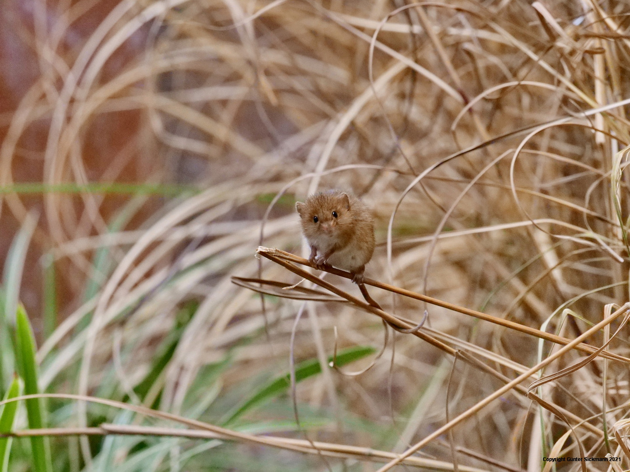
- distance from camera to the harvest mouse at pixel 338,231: 34.9 cm.
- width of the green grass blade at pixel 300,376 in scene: 0.7 cm.
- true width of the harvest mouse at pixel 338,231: 3.0 cm.
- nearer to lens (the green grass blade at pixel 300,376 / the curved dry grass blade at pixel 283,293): The curved dry grass blade.
